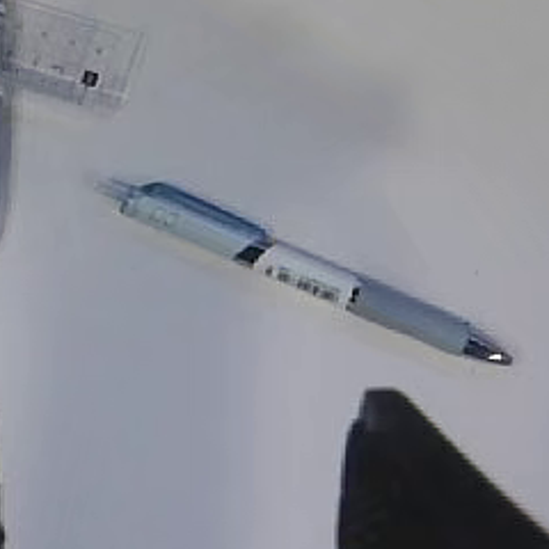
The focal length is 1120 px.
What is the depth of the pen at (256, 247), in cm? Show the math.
Physical span: about 14.7 cm
Edge pixels: (106, 181), (510, 358)
Apparent span = sqrt((510 - 106)^2 + (358 - 181)^2) = 441 px
Distance from the camera = focal length * physical span / apparent span = 1120 * 14.7 / 441 = 37.3 cm
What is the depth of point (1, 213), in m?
0.390
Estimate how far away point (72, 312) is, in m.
0.382
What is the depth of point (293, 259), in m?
0.374
